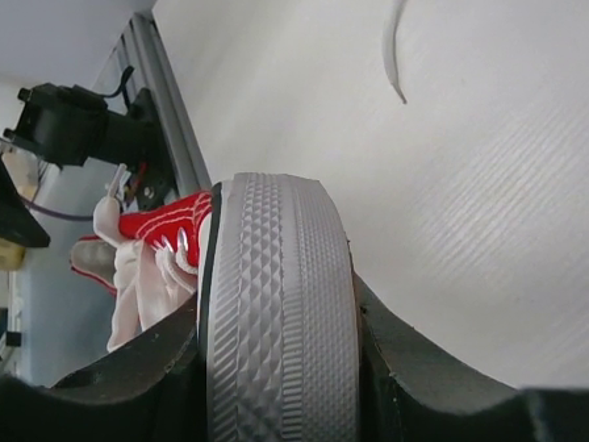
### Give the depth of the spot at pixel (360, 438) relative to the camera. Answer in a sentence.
The spot at pixel (360, 438) sits about 1.2 in away.

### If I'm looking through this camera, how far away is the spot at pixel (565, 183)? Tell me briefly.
Maybe 10.0 in.

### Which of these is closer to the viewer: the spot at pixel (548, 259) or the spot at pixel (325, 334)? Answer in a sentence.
I'd say the spot at pixel (325, 334).

